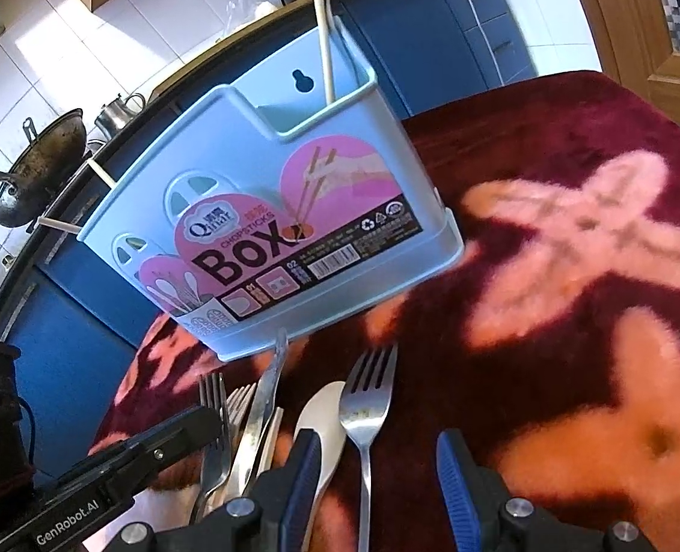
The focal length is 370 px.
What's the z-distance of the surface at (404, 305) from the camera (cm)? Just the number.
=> 18.4
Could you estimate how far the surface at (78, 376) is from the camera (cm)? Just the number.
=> 57.0
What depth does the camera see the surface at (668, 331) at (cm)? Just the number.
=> 9.2
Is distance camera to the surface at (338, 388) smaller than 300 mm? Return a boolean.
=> true
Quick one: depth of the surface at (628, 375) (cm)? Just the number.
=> 9.2
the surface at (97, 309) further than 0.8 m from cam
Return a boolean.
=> false
